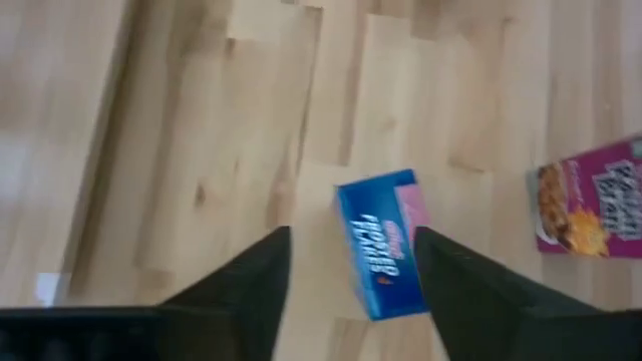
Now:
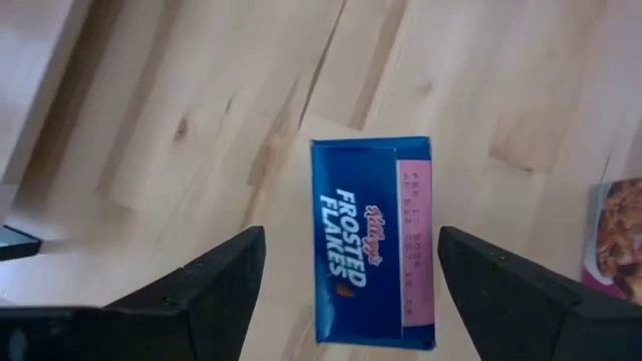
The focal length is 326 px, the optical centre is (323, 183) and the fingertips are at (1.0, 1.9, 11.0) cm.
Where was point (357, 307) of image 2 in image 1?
[395, 290]
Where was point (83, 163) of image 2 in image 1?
[117, 242]
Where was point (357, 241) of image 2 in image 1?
[386, 246]
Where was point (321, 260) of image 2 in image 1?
[363, 264]
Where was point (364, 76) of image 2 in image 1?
[341, 123]
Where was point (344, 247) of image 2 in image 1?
[377, 252]
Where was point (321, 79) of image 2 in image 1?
[309, 132]
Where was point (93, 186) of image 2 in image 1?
[130, 258]
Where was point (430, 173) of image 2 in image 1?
[420, 192]
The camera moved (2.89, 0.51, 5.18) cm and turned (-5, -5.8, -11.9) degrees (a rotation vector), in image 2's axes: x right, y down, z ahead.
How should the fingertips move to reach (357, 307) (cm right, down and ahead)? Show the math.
Same point in image 1: (395, 290)
Lens distortion: small
Without the rotation = (395, 290) rotated by (5, 5.8, 11.9) degrees = (407, 277)
Shift in x = 407 - 357 = 50 px
Pixels from centre = 407 - 323 = 84 px
Depth = (focal length * move right - pixels from centre * move ahead) / shift = (326 * 2.89 - 84 * 5.18) / 50 = (942.14 - 435.12) / 50 = 507.02 / 50 = 10.1 cm
Right of the camera = (x - centre x) * depth / focal length = (357 - 323) * 10.1 / 326 = 1.1 cm
Down from the camera = (y - centre y) * depth / focal length = (307 - 183) * 10.1 / 326 = 3.8 cm
From the fingertips = (right, down, depth) - fingertips = (1.1, 3.8, 10.1) - (1.0, 1.9, 11.0) = (0.1, 1.9, -0.9) cm
Between the fingers? maybe
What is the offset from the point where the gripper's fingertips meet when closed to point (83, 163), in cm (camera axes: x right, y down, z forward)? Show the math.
Same point in image 1: (117, 242)
Lens distortion: small
Without the rotation = (117, 242) rotated by (5, 5.8, 11.9) degrees = (157, 173)
Shift in x = 157 - 83 = 74 px
Pixels from centre = 157 - 323 = -166 px
Depth = (focal length * move right - pixels from centre * move ahead) / shift = (326 * 2.89 - (-166) * 5.18) / 74 = (942.14 - (-859.88)) / 74 = 1802.02 / 74 = 24.4 cm
Right of the camera ~ -18.2 cm
Down from the camera ~ -1.5 cm
From the fingertips = (right, down, depth) - fingertips = (-18.2, -1.5, 24.4) - (1.0, 1.9, 11.0) = (-19.2, -3.4, 13.4) cm
Between the fingers? no
